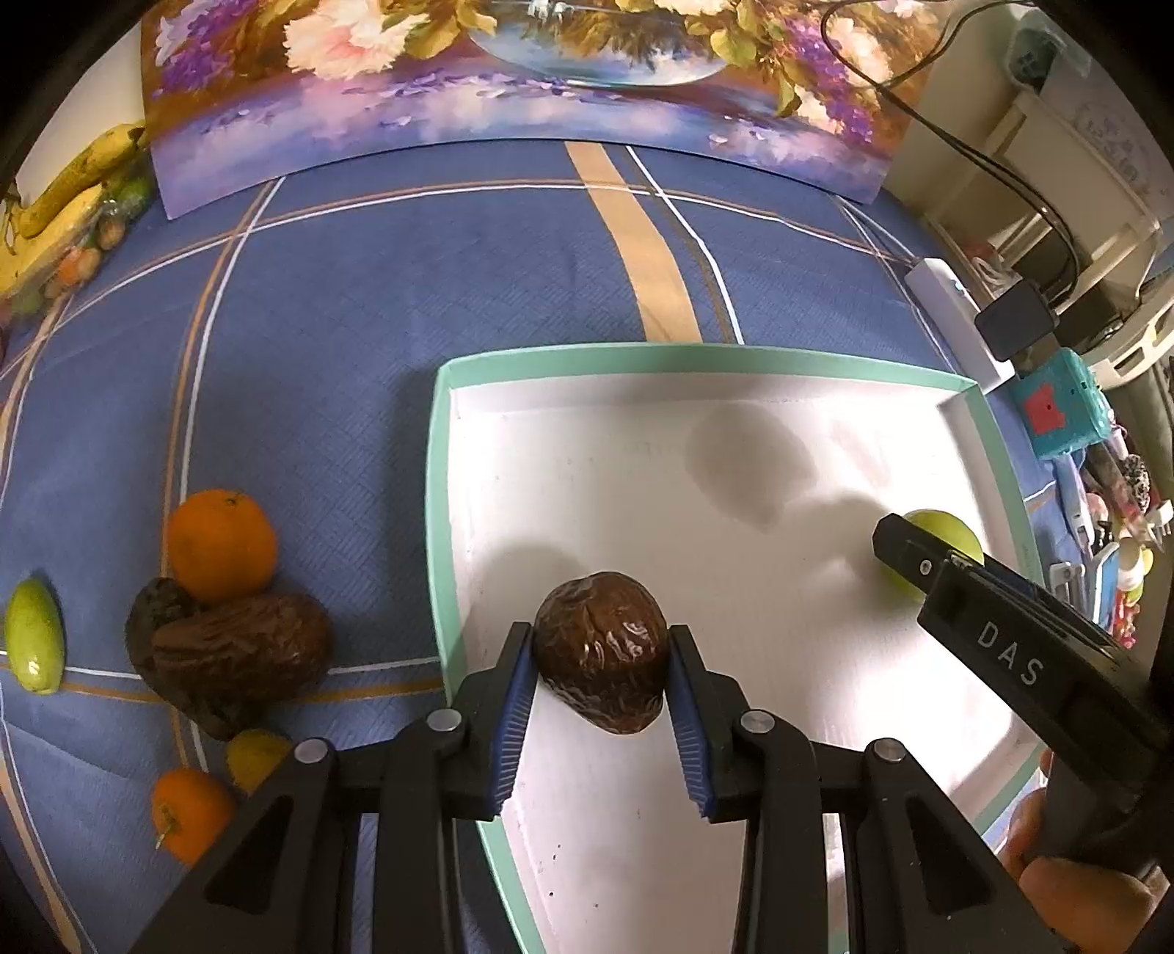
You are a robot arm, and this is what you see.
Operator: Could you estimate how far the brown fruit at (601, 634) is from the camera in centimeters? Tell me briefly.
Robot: 9.8 centimeters from the camera.
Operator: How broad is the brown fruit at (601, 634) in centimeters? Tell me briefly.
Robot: About 3.2 centimeters, judging by the image.
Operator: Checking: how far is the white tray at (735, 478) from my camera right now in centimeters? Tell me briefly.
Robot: It's roughly 15.7 centimeters from the lens.
